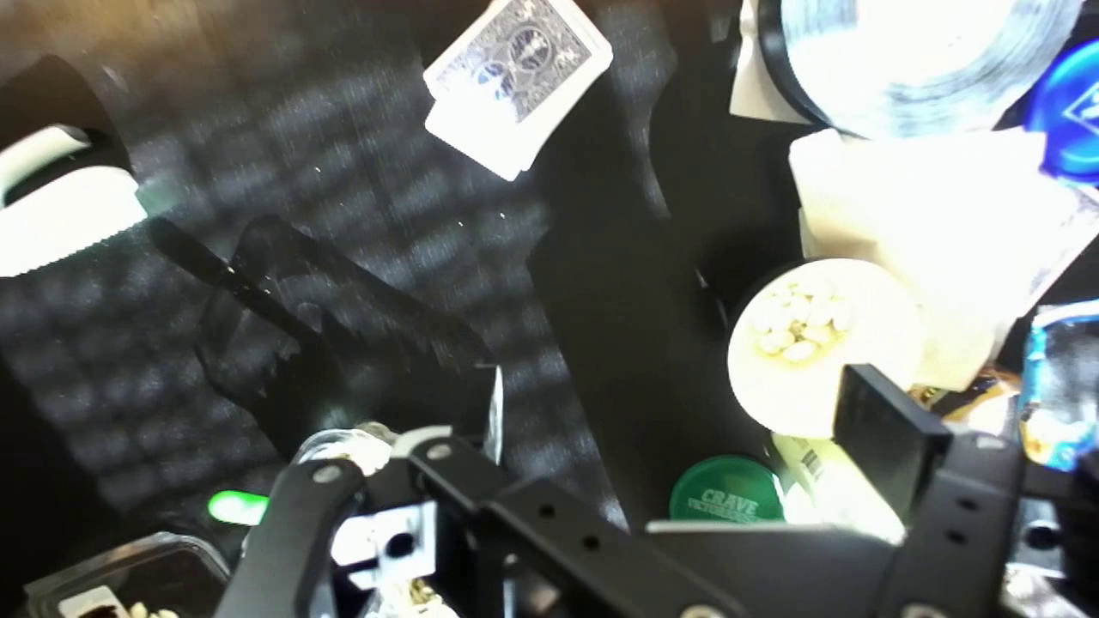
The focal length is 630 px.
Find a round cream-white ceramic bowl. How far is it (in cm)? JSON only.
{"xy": [811, 382], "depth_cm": 41.1}
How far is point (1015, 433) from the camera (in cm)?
39.4
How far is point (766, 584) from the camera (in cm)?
8.5
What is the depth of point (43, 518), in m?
0.50
